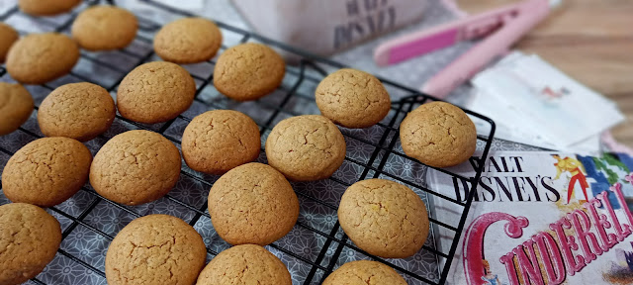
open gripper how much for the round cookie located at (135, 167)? 4.9 centimetres
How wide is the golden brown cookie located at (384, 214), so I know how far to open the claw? 4.7 centimetres
